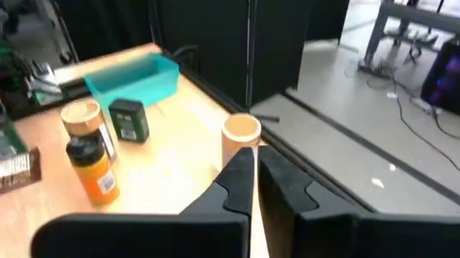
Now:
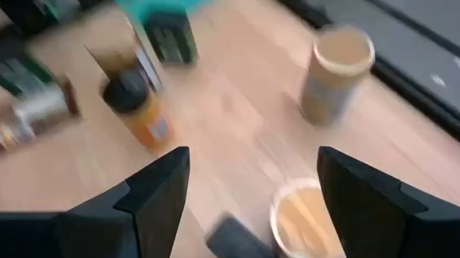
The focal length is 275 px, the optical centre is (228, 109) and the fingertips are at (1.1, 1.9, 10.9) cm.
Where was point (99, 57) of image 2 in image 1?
[69, 125]
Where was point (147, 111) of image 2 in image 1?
[100, 168]
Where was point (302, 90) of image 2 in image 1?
[222, 160]
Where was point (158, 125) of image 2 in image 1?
[107, 181]
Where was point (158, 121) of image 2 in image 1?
[107, 178]
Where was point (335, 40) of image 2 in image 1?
[235, 120]
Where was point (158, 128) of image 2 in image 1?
[106, 183]
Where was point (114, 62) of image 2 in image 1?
[81, 131]
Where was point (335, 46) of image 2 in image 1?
[235, 124]
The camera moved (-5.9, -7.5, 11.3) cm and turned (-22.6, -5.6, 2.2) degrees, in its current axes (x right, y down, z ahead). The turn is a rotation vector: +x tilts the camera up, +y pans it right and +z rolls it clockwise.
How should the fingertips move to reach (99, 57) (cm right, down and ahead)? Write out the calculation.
Same point in image 1: (69, 125)
Lens distortion: small
Corrected for the turn = (69, 125) rotated by (22.6, 5.6, -2.2) degrees = (95, 21)
Disparity in y = 21 - 57 = -36 px
Pixels from centre = 21 - 109 = -88 px
Depth = (focal length · move down - pixels from centre · move ahead) / disparity = (275 · (-7.5) - (-88) · 11.3) / (-36) = (-2062.5 - (-994.4)) / (-36) = -1068.1 / (-36) = 29.7 cm
Right of the camera = (x - centre x) · depth / focal length = (99 - 228) · 29.7 / 275 = -13.9 cm
Down from the camera = (y - centre y) · depth / focal length = (57 - 109) · 29.7 / 275 = -5.6 cm
From the fingertips = (right, down, depth) - fingertips = (-13.9, -5.6, 29.7) - (1.1, 1.9, 10.9) = (-15.0, -7.5, 18.8) cm
Would closing now pinch that exact spot? no
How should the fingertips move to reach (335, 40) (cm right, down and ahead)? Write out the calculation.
Same point in image 1: (235, 120)
Lens distortion: small
Corrected for the turn = (235, 120) rotated by (22.6, 5.6, -2.2) degrees = (262, 6)
Disparity in x = 262 - 335 = -73 px
Pixels from centre = 262 - 228 = 34 px
Depth = (focal length · move right - pixels from centre · move ahead) / disparity = (275 · (-5.9) - 34 · 11.3) / (-73) = (-1622.5 - 384.2) / (-73) = -2006.7 / (-73) = 27.5 cm
Right of the camera = (x - centre x) · depth / focal length = (335 - 228) · 27.5 / 275 = 10.7 cm
Down from the camera = (y - centre y) · depth / focal length = (40 - 109) · 27.5 / 275 = -6.9 cm
From the fingertips = (right, down, depth) - fingertips = (10.7, -6.9, 27.5) - (1.1, 1.9, 10.9) = (9.6, -8.8, 16.6) cm
Would closing now pinch that exact spot? no
